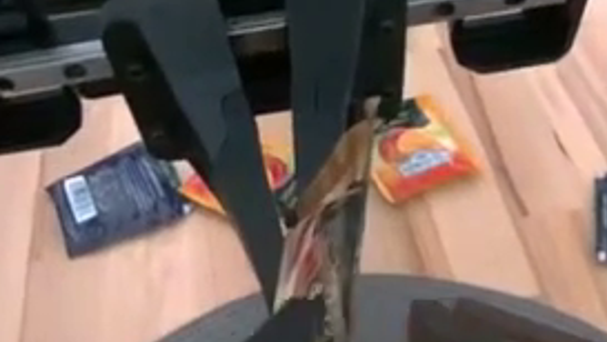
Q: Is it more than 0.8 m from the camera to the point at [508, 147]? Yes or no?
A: No
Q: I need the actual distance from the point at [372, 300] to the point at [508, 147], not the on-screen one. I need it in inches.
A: It comes to 5.5 in.
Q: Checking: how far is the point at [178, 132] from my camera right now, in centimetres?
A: 18.9 cm, roughly.
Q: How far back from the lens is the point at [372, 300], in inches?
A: Roughly 14.7 in.
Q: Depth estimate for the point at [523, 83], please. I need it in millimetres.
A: Close to 483 mm.
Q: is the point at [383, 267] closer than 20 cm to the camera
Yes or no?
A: No
